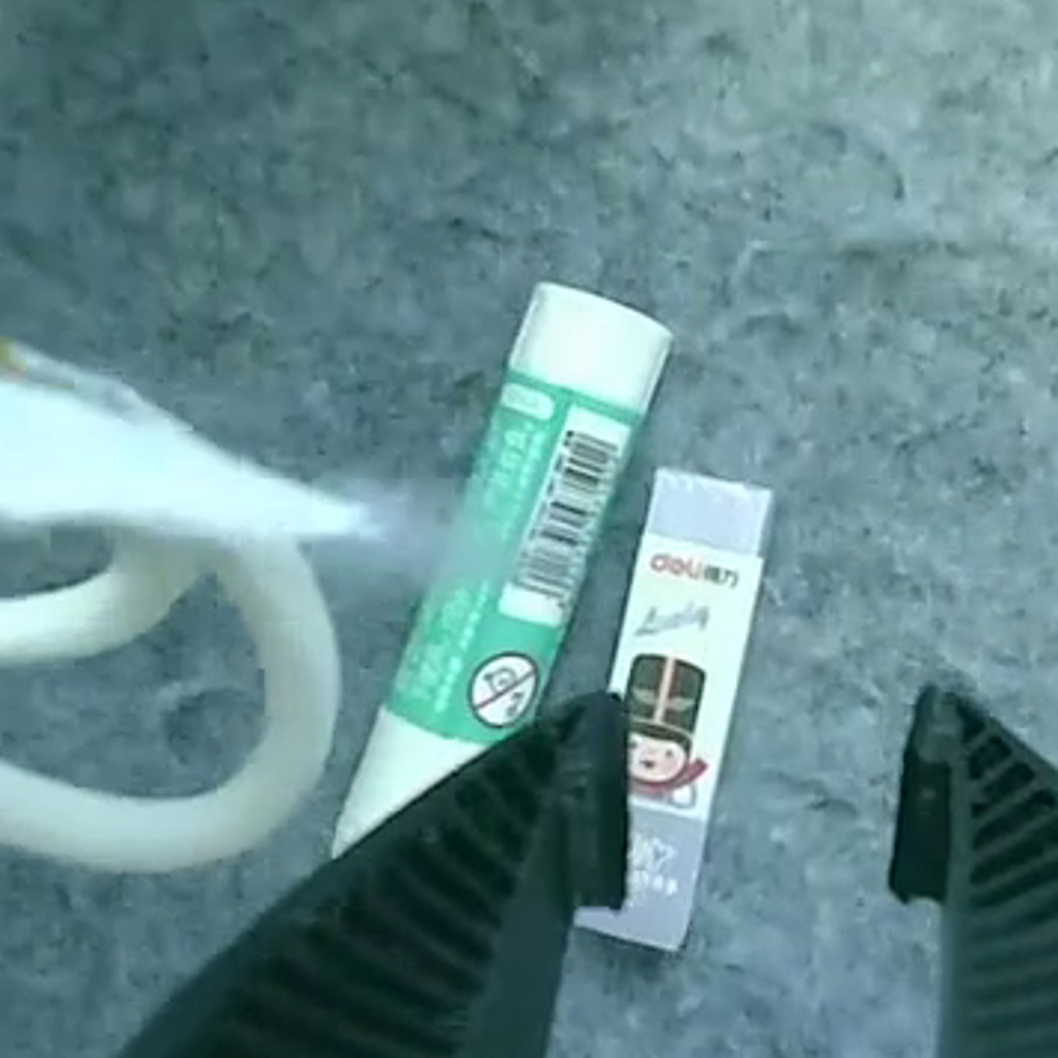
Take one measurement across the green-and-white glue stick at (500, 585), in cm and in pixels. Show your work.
Physical span ~ 1.6 cm
Endpoints: (448, 566), (568, 610)
Span in the image = sqrt((568 - 448)**2 + (610 - 566)**2) = 128 px
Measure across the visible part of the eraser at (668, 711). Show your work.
Physical span ~ 5.9 cm
Endpoints: (622, 938), (717, 478)
Span in the image = sqrt((717 - 622)**2 + (938 - 478)**2) = 470 px
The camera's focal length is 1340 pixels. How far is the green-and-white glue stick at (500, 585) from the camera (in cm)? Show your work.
Distance from the camera = focal length * physical span / span in the image = 1340 * 1.6 / 128 = 16.8 cm
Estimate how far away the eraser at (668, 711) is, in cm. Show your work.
Distance from the camera = focal length * physical span / span in the image = 1340 * 5.9 / 470 = 16.8 cm
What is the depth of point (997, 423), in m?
0.183
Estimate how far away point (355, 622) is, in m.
0.187
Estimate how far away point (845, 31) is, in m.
0.188
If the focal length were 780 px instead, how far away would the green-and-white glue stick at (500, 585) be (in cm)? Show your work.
Distance from the camera = focal length * physical span / span in the image = 780 * 1.6 / 128 = 9.8 cm
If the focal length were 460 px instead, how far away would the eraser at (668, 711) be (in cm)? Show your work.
Distance from the camera = focal length * physical span / span in the image = 460 * 5.9 / 470 = 5.8 cm
